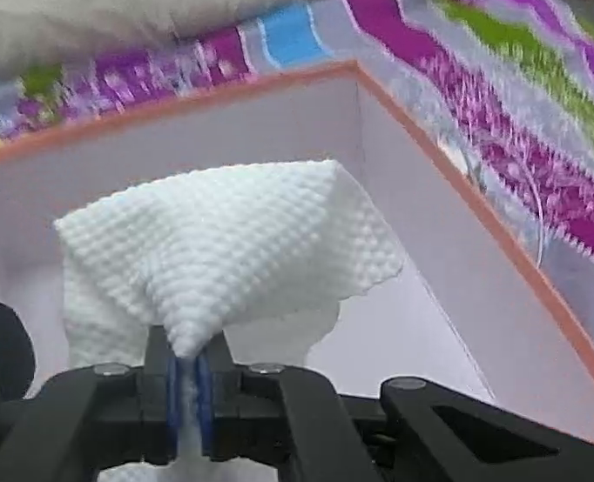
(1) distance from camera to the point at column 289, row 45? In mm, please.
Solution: Depth: 697 mm.
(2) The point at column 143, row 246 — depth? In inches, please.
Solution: The depth is 6.1 in.
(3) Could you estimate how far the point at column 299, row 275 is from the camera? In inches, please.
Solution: Approximately 6.0 in.
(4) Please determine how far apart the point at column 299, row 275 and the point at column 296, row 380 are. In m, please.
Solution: Best guess: 0.056 m.
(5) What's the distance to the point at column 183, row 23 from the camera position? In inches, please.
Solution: About 27.3 in from the camera.
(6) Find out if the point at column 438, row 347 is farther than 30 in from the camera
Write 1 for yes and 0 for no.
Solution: 0
